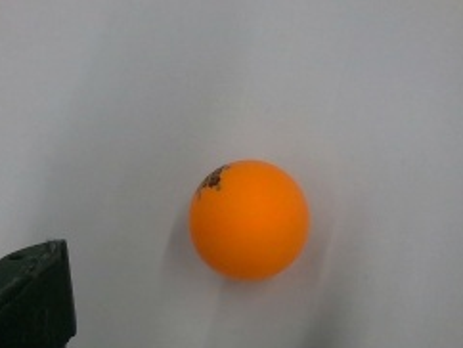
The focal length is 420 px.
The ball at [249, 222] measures 39 mm across.
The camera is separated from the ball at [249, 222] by 125 mm.
